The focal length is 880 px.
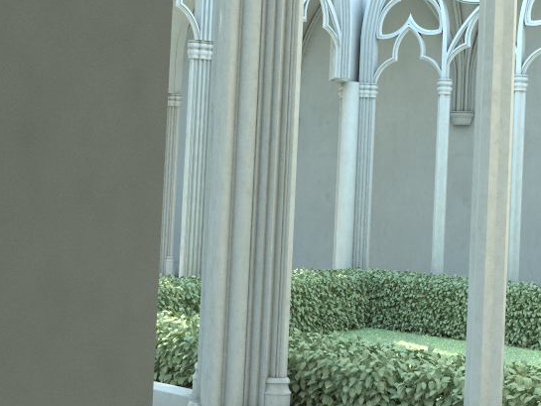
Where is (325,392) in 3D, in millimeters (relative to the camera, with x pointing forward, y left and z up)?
(5684, -353, -1219)

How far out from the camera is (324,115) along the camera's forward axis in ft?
67.8

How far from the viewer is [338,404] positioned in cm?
565

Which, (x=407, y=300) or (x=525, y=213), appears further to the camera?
(x=525, y=213)

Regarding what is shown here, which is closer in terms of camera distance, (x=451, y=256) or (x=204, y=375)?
(x=204, y=375)

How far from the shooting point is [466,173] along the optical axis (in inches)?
724

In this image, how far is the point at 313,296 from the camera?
40.2ft

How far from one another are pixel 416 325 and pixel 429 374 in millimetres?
7967

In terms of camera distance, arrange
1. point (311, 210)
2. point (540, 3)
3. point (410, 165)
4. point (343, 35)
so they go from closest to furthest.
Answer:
point (343, 35)
point (540, 3)
point (410, 165)
point (311, 210)

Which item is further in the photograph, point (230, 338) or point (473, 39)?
point (473, 39)

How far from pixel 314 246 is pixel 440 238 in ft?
22.5

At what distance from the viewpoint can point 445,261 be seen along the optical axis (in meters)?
18.6

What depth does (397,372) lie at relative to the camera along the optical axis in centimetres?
534

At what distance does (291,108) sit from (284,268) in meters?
0.99

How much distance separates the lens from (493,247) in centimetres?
459

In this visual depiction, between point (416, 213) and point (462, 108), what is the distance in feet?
8.18

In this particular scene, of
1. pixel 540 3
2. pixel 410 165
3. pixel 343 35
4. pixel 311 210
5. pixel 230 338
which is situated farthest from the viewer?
pixel 311 210

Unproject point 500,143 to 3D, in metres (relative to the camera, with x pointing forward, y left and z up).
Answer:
(4.59, -1.21, 0.31)

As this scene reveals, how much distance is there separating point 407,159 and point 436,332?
276 inches

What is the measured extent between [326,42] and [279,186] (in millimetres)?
15732

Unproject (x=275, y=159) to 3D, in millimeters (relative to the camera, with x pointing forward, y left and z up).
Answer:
(5442, -32, 271)

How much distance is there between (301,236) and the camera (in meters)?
21.0

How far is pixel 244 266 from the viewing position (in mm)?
5433
